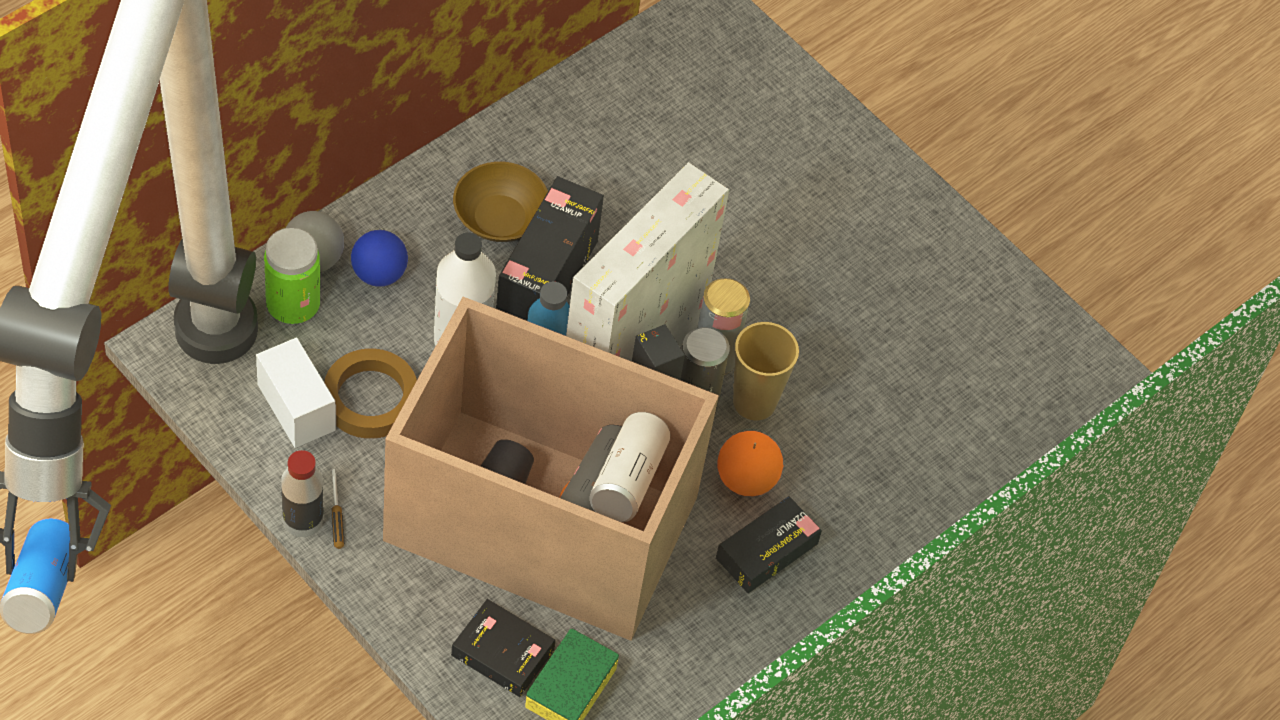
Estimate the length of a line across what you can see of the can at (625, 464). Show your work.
Real size ≈ 5.1 cm
Endpoints: (608, 456), (652, 476)
Apparent size = sqrt((652 - 608)^2 + (476 - 456)^2) = 48 px
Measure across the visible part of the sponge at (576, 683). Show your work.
Real size ≈ 6.6 cm
Endpoints: (546, 664), (597, 697)
Apparent size = sqrt((597 - 546)^2 + (697 - 664)^2) = 61 px
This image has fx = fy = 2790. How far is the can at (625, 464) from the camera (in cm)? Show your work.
Distance from the camera = focal length * real size / apparent size = 2790 * 5.1 / 48 = 296.4 cm
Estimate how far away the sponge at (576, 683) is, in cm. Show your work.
Distance from the camera = focal length * real size / apparent size = 2790 * 6.6 / 61 = 301.9 cm
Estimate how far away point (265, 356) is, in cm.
315.7
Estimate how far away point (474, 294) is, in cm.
314.2
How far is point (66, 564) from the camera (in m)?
2.734
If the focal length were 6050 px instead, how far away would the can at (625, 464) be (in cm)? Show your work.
Distance from the camera = focal length * real size / apparent size = 6050 * 5.1 / 48 = 642.8 cm
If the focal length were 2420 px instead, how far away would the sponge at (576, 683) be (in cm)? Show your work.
Distance from the camera = focal length * real size / apparent size = 2420 * 6.6 / 61 = 261.8 cm
